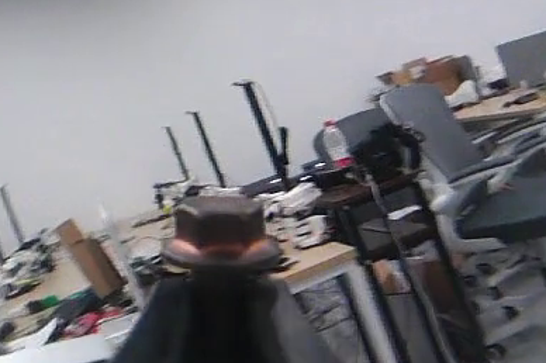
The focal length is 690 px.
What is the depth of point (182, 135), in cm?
434.8
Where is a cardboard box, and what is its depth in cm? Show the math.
Position in the image: (106, 280)
Endpoints: (66, 222), (113, 292)
Apparent span = √((113 − 66)² + (292 − 222)²) = 84 px
Actual span ≈ 27.5 cm
Distance = focal length × actual span / apparent span = 690 × 27.5 / 84 = 225.9 cm
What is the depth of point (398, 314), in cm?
247.3
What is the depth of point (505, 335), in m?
2.664
